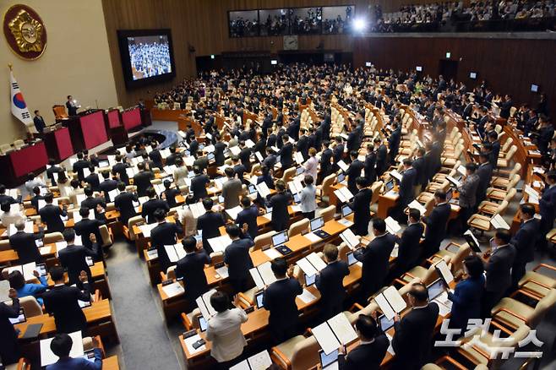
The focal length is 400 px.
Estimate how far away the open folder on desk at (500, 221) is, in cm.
629.7
